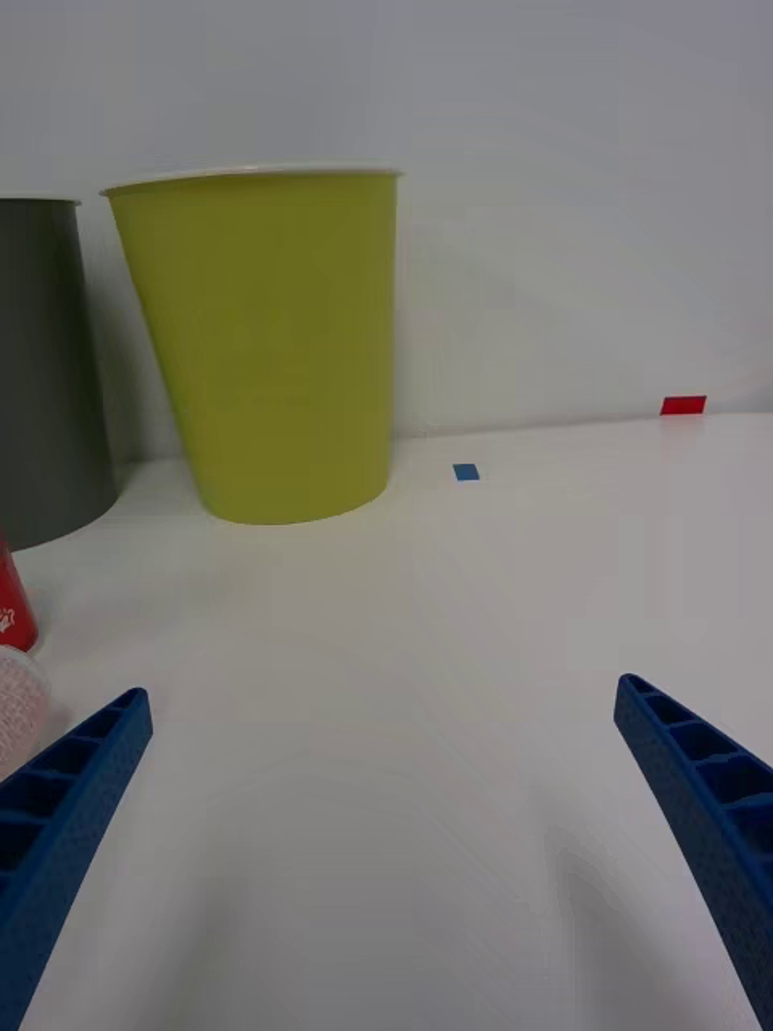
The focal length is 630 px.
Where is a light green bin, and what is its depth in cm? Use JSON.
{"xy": [272, 331], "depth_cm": 39.9}
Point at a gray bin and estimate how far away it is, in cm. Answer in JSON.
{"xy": [55, 459], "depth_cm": 45.3}
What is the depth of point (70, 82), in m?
0.48
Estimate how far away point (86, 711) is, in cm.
29.2
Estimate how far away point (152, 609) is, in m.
0.37
